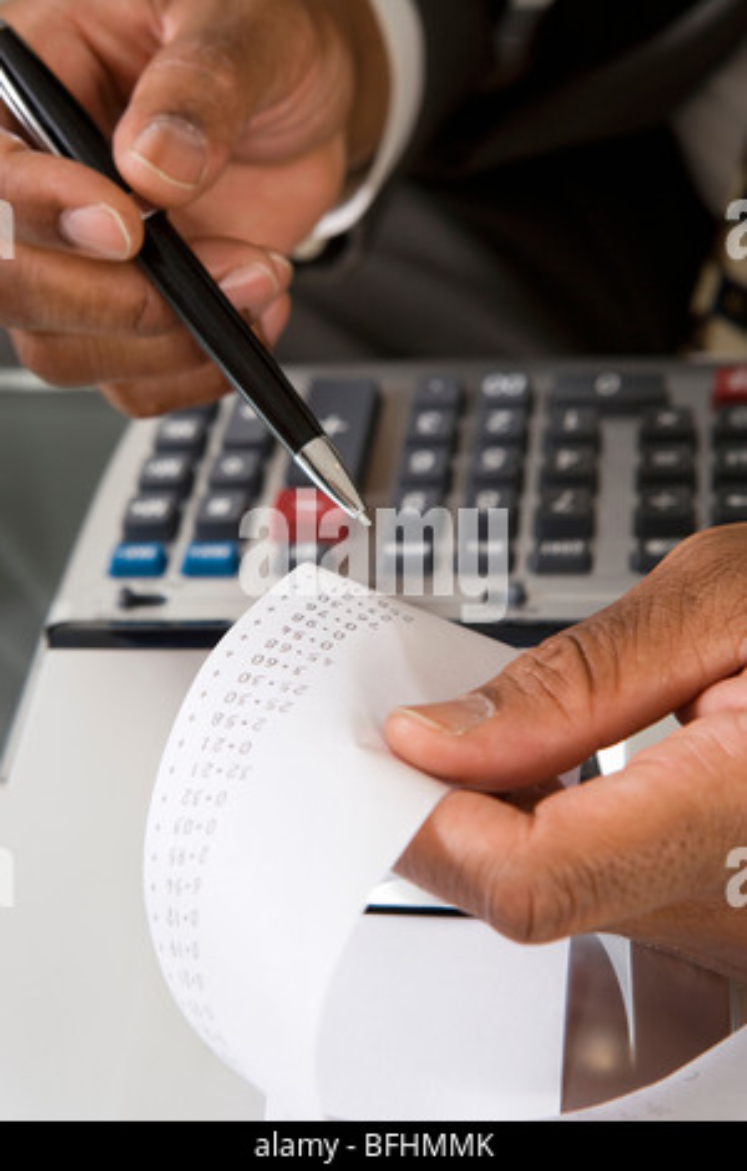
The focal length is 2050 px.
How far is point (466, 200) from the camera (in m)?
0.672
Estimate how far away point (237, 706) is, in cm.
36.3
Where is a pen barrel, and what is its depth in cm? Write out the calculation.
Pixel: (225, 335)
Edges: (148, 220), (307, 442)
Size in the image = √((307 - 148)² + (442 - 220)²) = 273 px
Actual size ≈ 5.9 cm
Distance from the camera = focal length × actual size / size in the image = 2050 × 5.9 / 273 = 44.3 cm
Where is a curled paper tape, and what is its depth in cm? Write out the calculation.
Pixel: (319, 860)
Edges: (260, 601), (404, 1114)
Size in the image = √((404 - 260)² + (1114 - 601)²) = 533 px
Actual size ≈ 9.4 cm
Distance from the camera = focal length × actual size / size in the image = 2050 × 9.4 / 533 = 36.2 cm
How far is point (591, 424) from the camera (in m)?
0.506
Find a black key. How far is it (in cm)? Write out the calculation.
Pixel: (611, 392)
Edges: (554, 392), (666, 392)
Size in the image = 666 - 554 = 112 px
Actual size ≈ 2.8 cm
Distance from the camera = focal length × actual size / size in the image = 2050 × 2.8 / 112 = 51.2 cm
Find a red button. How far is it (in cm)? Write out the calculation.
Pixel: (307, 519)
Edges: (275, 512), (347, 529)
Size in the image = √((347 - 275)² + (529 - 512)²) = 74 px
Actual size ≈ 1.8 cm
Distance from the camera = focal length × actual size / size in the image = 2050 × 1.8 / 74 = 49.9 cm
